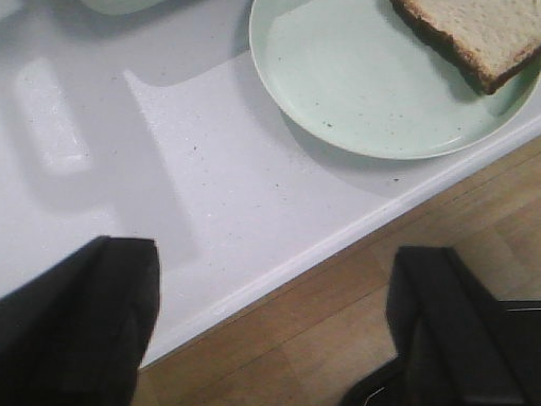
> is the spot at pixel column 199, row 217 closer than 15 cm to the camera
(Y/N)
N
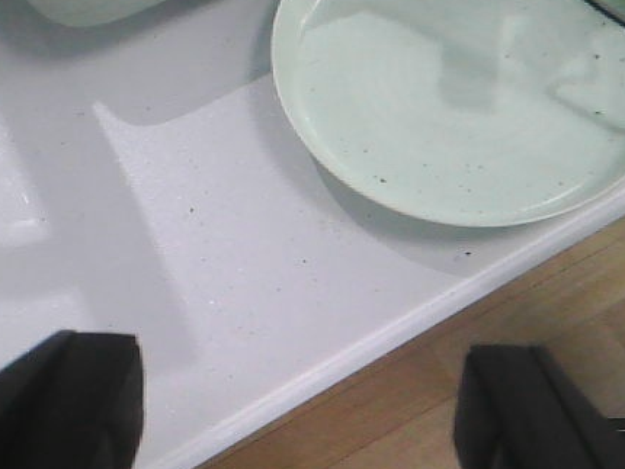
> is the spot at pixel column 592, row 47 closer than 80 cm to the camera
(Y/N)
Y
